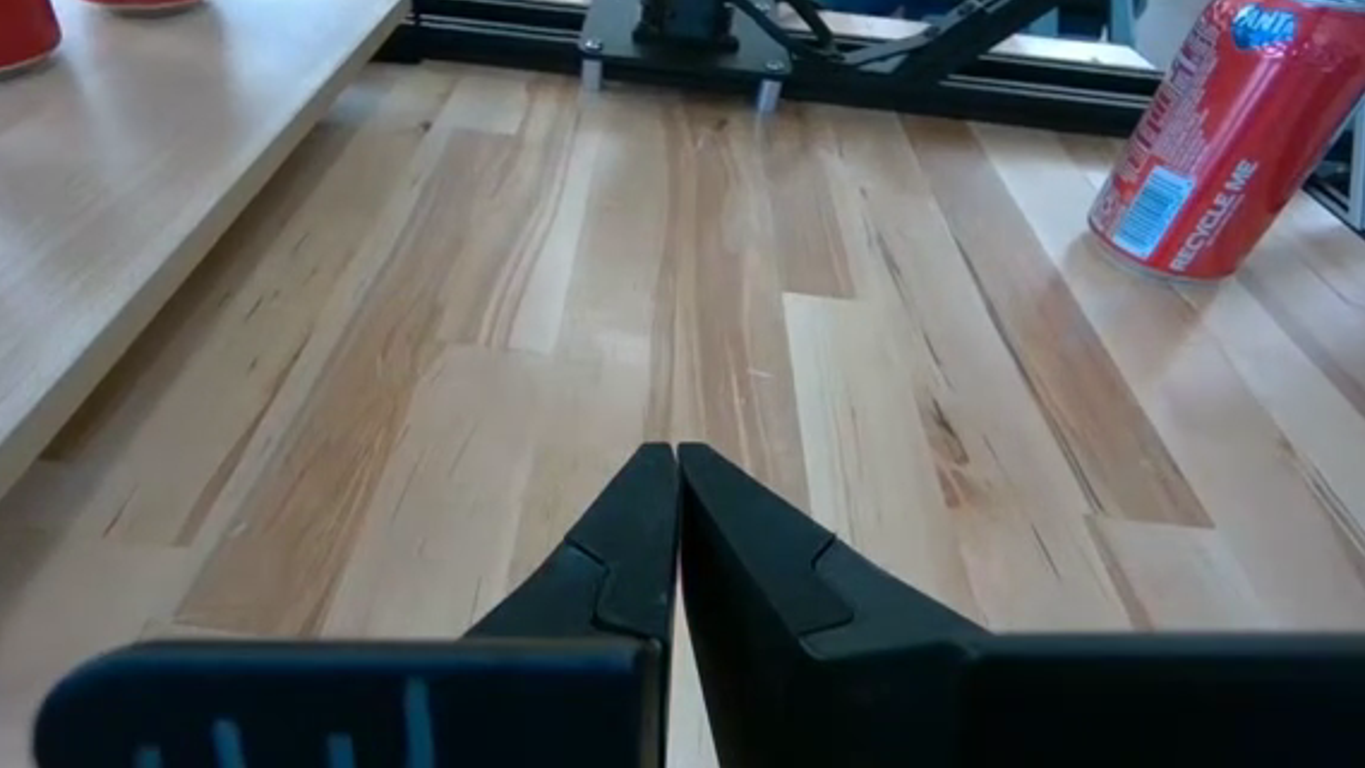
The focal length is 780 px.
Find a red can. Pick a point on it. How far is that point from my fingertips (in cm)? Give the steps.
Where the fingertips would meet: pixel (679, 481), depth ≈ 11.0 cm
Red can: pixel (1265, 85), depth ≈ 29.8 cm
Forward = object depth − fingertip depth = 29.8 − 11.0 = 18.8 cm
Right of the fingertips ≈ 24.5 cm
Down from the fingertips ≈ -12.0 cm
Total distance = √(forward² + right² + down²) = √(18.8² + 24.5² + (-12.0)²) = 33.1 cm
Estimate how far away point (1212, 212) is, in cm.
33.0
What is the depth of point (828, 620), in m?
0.060
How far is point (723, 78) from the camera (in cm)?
46.2
